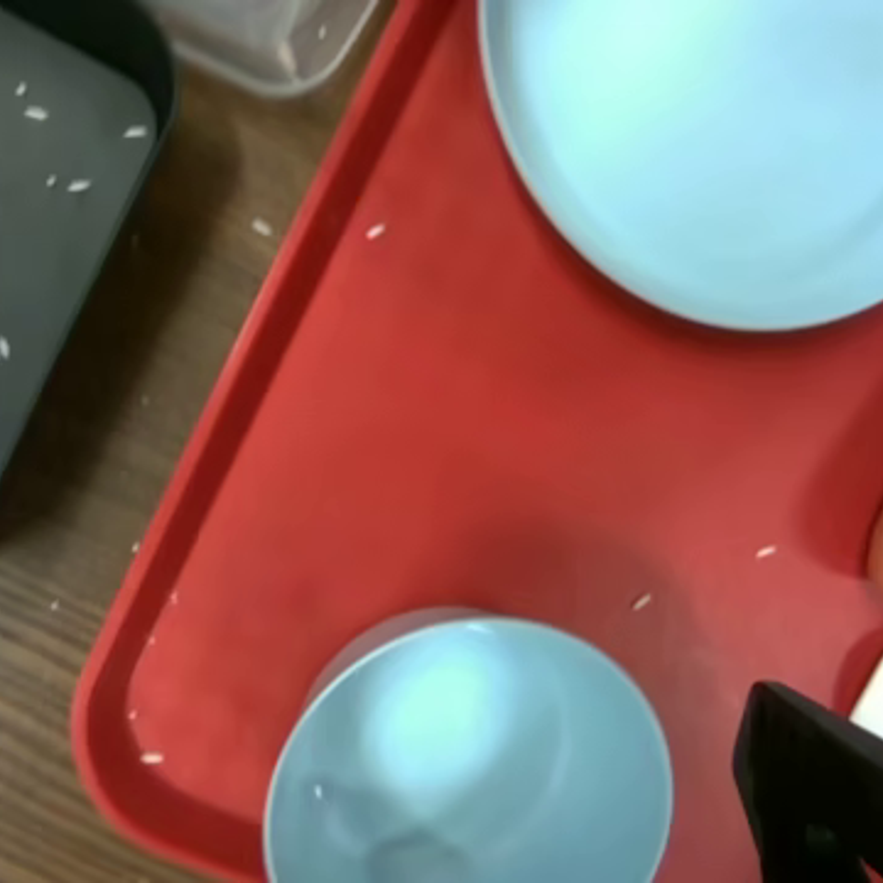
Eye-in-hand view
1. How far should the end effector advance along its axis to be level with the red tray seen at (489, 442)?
0.165 m
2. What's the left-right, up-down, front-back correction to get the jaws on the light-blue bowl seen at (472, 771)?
0.040 m to the right; 0.148 m down; 0.124 m forward
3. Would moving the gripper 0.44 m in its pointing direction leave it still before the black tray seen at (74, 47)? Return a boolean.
False
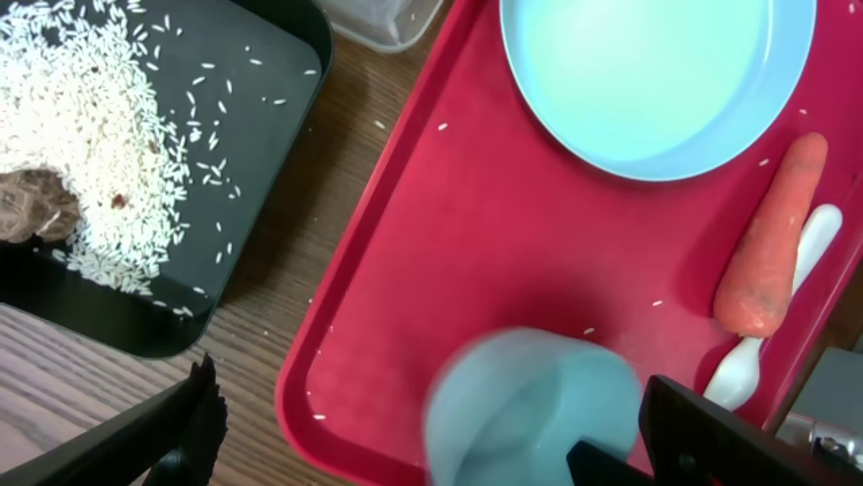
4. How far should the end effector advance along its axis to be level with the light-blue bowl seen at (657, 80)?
0.207 m
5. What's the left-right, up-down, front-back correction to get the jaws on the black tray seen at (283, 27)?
0.078 m to the left; 0.074 m up; 0.185 m forward
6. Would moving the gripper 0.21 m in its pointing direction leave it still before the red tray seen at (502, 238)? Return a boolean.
False
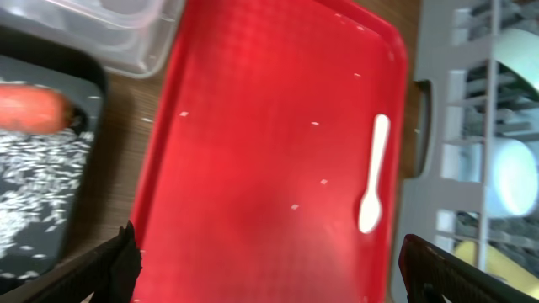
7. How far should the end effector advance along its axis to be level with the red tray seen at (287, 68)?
0.260 m
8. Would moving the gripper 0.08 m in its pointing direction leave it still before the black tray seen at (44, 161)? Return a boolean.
True
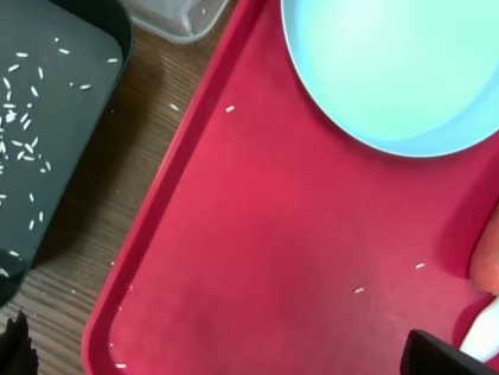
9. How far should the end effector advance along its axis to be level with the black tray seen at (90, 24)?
0.185 m
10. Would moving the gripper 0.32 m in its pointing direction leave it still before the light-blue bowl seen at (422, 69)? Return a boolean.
False
